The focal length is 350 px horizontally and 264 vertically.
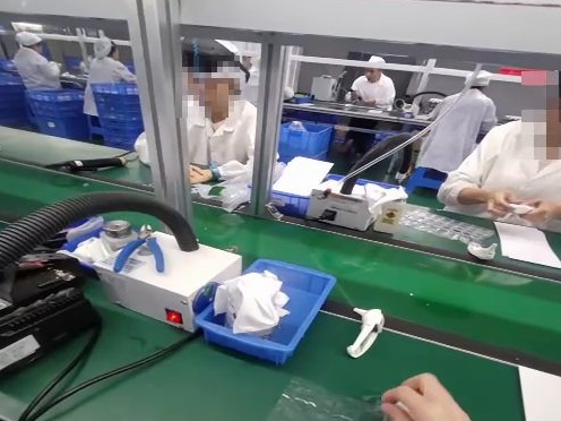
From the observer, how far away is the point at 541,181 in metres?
1.063

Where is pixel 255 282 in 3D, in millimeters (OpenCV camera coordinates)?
(-30, 115, 410)

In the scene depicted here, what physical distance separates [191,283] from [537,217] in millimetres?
942

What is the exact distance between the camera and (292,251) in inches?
37.74

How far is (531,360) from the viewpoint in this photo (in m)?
0.455

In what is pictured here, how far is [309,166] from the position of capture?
112.9 centimetres

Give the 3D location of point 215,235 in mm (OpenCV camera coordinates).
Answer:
(-297, 157, 1613)

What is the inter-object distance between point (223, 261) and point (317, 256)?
0.499m

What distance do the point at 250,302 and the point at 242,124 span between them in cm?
104.8

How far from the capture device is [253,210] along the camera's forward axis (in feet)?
3.054

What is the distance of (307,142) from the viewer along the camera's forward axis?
131.17 inches

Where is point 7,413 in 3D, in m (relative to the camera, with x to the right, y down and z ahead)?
(-0.293, 0.283, 0.320)

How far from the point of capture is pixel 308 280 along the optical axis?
1.855ft

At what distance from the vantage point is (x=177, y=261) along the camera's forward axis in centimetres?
49.0

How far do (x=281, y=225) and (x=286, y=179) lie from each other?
21.9 cm

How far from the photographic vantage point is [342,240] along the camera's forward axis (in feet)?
3.065
